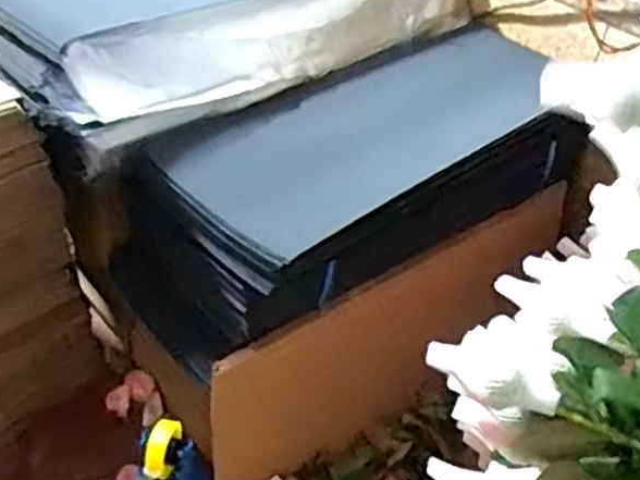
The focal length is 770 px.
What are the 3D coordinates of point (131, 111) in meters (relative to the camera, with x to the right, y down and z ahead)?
(-0.173, -0.119, 0.705)

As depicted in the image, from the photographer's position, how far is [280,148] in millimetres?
735

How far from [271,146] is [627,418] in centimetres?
40.9

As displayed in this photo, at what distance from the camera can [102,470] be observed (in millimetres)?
903

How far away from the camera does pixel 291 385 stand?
2.544 feet

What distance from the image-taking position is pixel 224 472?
2.610 ft

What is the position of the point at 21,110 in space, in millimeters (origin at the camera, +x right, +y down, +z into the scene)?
(-284, -124, 733)

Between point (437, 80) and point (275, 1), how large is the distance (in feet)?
0.665

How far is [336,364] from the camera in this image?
2.589 feet

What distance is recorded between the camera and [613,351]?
0.482 meters

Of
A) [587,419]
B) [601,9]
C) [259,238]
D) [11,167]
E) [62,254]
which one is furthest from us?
[601,9]

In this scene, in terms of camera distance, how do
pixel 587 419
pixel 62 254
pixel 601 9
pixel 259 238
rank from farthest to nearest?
pixel 601 9, pixel 62 254, pixel 259 238, pixel 587 419

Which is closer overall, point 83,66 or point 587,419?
point 587,419

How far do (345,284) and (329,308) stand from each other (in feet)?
0.098

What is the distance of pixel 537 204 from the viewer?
3.117 ft

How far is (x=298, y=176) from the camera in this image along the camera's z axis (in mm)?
693

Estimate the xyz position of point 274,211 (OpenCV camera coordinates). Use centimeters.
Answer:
(-3.8, -2.5, 66.1)

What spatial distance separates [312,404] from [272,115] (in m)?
0.302

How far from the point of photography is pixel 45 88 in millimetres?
719

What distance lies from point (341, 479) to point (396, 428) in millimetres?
84

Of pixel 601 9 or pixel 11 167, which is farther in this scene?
pixel 601 9

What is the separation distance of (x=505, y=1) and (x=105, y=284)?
25.31 inches

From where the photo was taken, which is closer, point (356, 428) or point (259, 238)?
point (259, 238)
